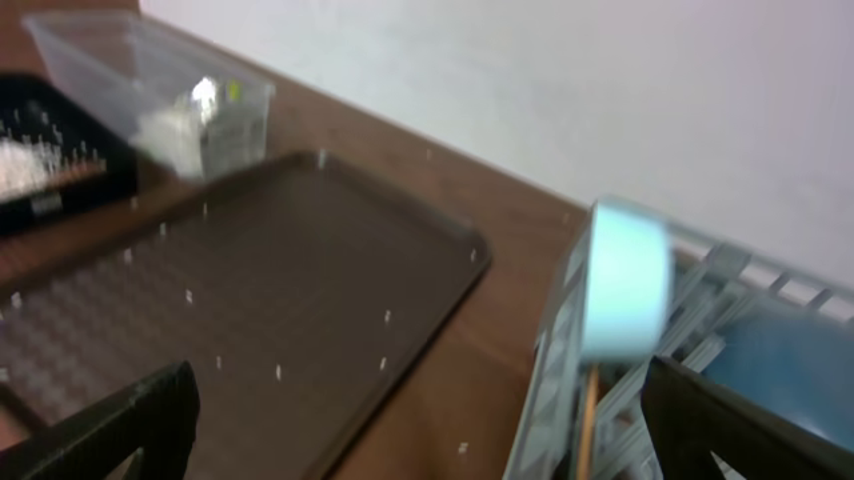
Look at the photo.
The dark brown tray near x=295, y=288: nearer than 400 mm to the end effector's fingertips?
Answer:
Yes.
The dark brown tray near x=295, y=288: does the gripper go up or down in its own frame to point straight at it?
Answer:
Down.
